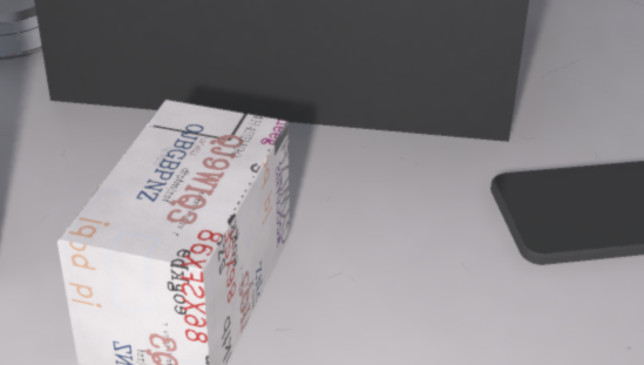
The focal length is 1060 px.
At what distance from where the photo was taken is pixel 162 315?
0.47 m

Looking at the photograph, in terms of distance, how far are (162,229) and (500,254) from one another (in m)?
0.20

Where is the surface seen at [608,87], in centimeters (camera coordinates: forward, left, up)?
(72.2, -19.6, 6.5)

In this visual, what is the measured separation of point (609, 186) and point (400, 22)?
15.6cm

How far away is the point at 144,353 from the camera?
0.49 metres

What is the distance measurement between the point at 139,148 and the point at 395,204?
0.17m

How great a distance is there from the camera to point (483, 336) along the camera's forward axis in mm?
531

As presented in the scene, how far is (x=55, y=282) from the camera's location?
0.56 m

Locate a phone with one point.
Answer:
(637, 209)

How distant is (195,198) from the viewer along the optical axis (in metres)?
0.49

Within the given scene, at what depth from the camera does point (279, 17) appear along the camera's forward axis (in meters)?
0.64

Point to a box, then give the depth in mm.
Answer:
[178,245], 463 mm

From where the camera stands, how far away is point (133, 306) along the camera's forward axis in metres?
0.48

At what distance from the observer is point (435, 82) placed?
2.129ft

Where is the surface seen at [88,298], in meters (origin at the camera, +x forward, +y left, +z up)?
(0.482, 0.106, -0.053)
